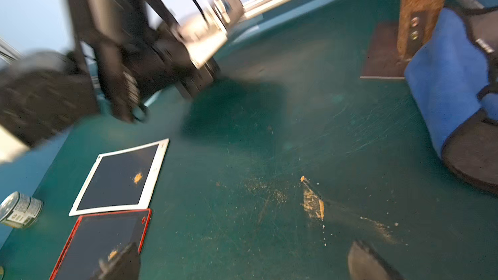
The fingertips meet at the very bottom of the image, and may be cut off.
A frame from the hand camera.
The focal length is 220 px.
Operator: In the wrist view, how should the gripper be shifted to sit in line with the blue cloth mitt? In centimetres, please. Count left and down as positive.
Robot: [-23.8, -2.2]
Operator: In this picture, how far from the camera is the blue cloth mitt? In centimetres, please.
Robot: 25.5
